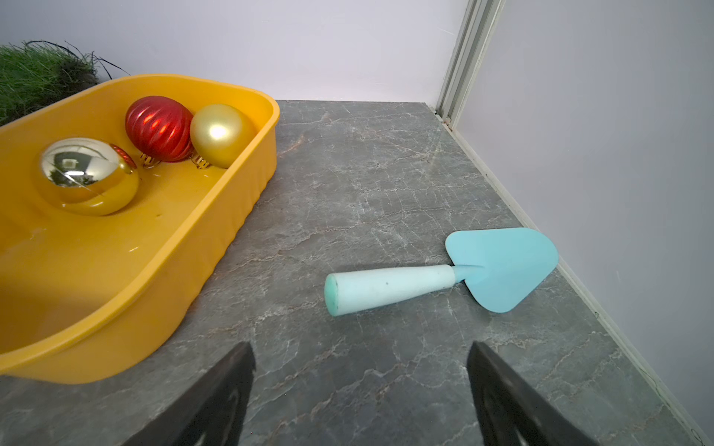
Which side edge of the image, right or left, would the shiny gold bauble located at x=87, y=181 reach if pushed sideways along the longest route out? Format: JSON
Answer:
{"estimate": "right"}
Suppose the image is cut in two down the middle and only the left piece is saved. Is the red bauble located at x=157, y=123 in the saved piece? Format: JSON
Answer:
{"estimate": "yes"}
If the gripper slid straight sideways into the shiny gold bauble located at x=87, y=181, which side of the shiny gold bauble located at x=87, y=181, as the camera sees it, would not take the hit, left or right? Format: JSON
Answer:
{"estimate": "left"}
